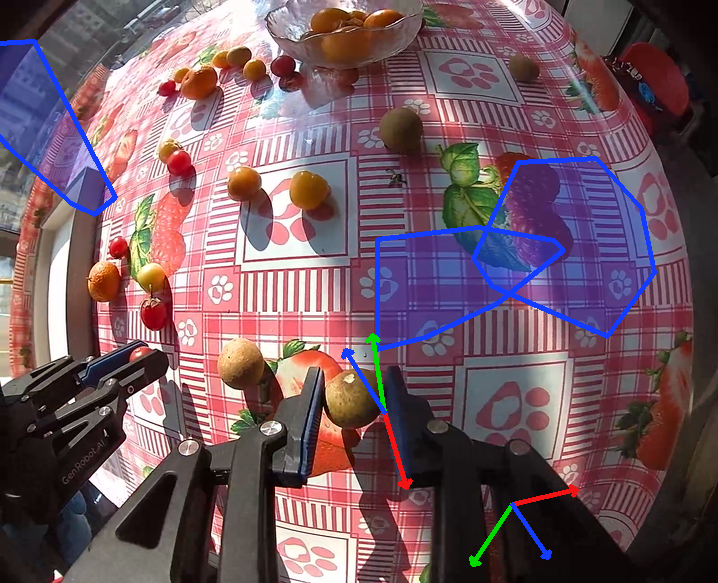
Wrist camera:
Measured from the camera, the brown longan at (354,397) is 10 cm away.
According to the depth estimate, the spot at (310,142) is 16 cm from the camera.
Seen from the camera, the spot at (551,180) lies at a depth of 13 cm.
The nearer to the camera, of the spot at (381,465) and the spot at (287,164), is the spot at (381,465).
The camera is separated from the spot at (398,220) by 14 cm.
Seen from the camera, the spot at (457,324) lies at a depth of 13 cm.
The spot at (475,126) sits 14 cm from the camera.
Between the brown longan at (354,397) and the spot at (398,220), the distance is 9 cm.
